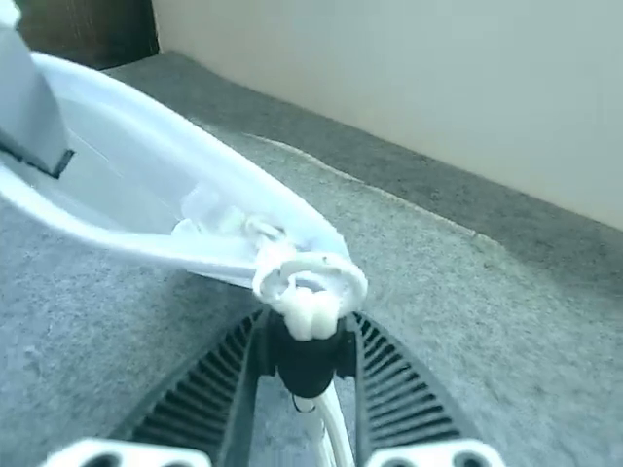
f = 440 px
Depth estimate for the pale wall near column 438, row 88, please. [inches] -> Estimated at 17.2 in.
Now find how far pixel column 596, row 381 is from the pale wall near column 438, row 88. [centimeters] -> ~29.5 cm
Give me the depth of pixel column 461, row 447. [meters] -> Depth: 0.074 m.
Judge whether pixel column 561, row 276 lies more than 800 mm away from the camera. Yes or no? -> no
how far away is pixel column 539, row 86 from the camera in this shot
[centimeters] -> Estimated at 38.0 cm.
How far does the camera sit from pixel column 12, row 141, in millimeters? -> It's about 127 mm away.
